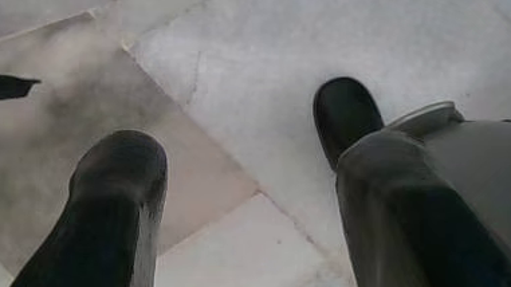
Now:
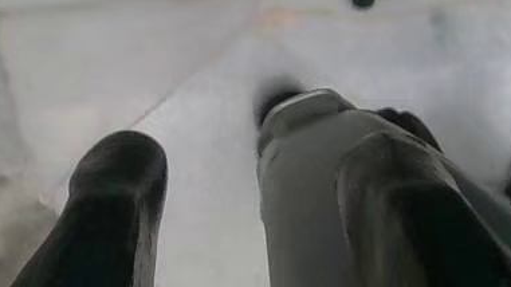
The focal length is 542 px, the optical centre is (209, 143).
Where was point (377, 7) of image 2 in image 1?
out of view
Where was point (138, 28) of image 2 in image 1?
out of view
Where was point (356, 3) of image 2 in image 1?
out of view
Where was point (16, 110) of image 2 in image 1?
out of view
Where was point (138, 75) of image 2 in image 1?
out of view
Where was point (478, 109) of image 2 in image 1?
out of view
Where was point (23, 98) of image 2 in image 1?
out of view
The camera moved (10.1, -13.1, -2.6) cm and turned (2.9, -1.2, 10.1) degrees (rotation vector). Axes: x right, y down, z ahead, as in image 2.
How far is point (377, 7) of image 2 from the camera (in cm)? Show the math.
In image 1: out of view, so can't triangulate
Depth by eye ≈ 57.2 cm
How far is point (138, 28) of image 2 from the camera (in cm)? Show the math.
In image 1: out of view, so can't triangulate
Depth by eye ≈ 61.1 cm
